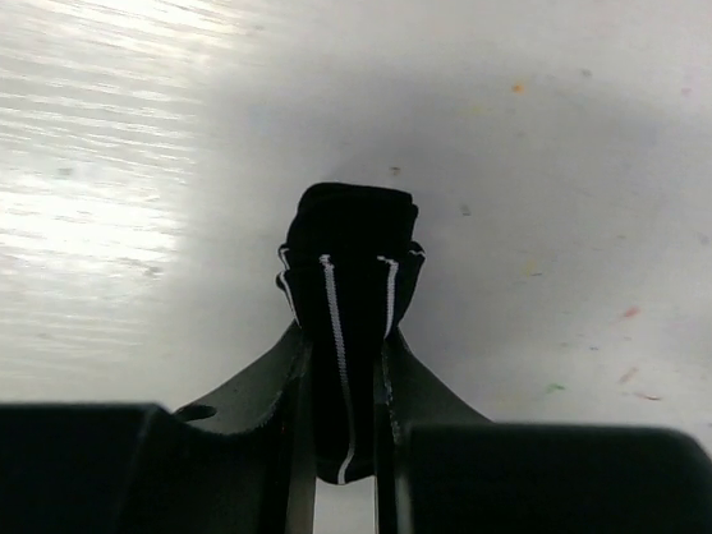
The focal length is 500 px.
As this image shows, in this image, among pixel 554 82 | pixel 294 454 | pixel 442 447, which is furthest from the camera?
pixel 554 82

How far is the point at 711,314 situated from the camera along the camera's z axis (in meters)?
0.186

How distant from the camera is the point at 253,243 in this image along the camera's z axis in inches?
5.84

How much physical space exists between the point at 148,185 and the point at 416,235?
0.078m

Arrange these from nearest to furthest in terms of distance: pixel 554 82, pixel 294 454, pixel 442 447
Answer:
pixel 442 447 < pixel 294 454 < pixel 554 82

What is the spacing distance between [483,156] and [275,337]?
0.281ft

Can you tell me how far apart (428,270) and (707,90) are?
10.7 centimetres

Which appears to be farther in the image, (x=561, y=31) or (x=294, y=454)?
(x=561, y=31)

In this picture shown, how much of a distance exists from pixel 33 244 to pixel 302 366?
0.090m

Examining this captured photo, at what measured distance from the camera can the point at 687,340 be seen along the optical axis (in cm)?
18.8

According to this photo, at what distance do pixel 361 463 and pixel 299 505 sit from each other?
0.033 metres

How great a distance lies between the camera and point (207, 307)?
0.153 meters

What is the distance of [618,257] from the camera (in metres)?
0.170

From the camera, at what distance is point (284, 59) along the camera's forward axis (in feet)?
0.437

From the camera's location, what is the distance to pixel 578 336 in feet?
0.586

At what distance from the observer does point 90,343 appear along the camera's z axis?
0.150 meters

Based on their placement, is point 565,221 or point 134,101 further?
point 565,221

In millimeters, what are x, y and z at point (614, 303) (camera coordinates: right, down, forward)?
(93, 13, 176)

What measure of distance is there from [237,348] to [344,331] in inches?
2.53

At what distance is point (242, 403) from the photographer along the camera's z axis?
0.265 feet

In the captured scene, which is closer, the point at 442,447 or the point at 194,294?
the point at 442,447

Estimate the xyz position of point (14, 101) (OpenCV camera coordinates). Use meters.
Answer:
(-0.086, -0.042, 0.127)

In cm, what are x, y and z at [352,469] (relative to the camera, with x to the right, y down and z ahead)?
(-0.1, 4.9, 12.2)
